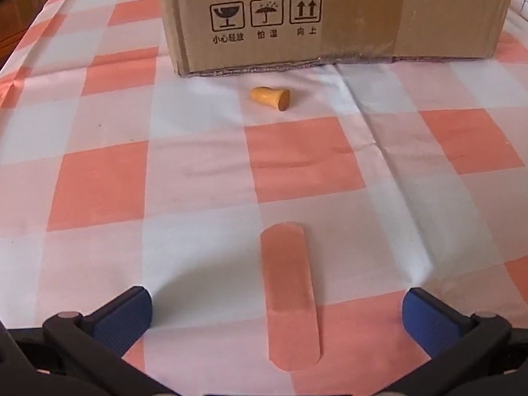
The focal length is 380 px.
Which of the adhesive bandage at (x=291, y=293) or the small orange earplug at (x=272, y=98) leaves more empty space between itself and the bottom of the image?
the small orange earplug
Treating the picture as a map oriented with south at the top, which is further south: the small orange earplug at (x=272, y=98) or the adhesive bandage at (x=291, y=293)?
the small orange earplug
